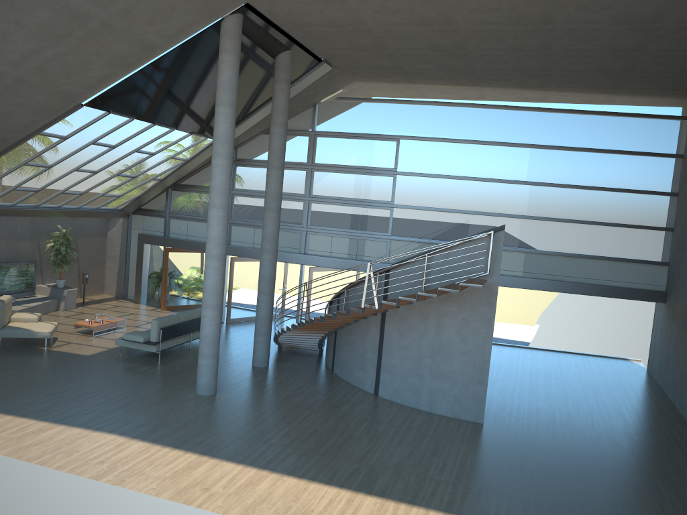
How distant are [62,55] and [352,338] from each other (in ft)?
24.6

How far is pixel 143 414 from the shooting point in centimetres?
987

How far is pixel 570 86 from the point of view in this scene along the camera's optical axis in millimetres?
14608

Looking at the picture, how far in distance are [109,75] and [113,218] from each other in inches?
399

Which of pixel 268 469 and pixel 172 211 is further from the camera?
pixel 172 211

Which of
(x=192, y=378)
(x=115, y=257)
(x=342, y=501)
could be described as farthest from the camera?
(x=115, y=257)

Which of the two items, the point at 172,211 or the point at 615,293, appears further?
the point at 172,211

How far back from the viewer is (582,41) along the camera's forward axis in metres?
11.0

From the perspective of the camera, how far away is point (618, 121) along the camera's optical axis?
1528 cm

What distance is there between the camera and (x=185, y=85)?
12.4 m

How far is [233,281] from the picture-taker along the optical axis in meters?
17.5

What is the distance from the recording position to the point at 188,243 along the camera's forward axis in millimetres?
18247

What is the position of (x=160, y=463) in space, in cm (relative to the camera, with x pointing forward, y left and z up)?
(812, 250, -282)

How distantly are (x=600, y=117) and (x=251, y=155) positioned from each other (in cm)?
959

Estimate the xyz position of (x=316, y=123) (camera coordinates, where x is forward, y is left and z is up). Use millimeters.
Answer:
(16783, 748, 3776)

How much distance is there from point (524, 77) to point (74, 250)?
13.6 m

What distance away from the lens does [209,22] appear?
34.5 ft

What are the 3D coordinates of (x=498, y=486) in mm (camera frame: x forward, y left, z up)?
(8337, -2176, -3210)

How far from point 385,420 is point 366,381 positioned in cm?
162

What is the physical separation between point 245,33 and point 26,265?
10.0 meters

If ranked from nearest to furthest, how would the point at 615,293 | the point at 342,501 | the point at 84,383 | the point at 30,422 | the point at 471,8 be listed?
the point at 342,501 → the point at 30,422 → the point at 471,8 → the point at 84,383 → the point at 615,293

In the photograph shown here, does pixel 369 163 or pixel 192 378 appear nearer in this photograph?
pixel 192 378

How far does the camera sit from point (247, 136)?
676 inches
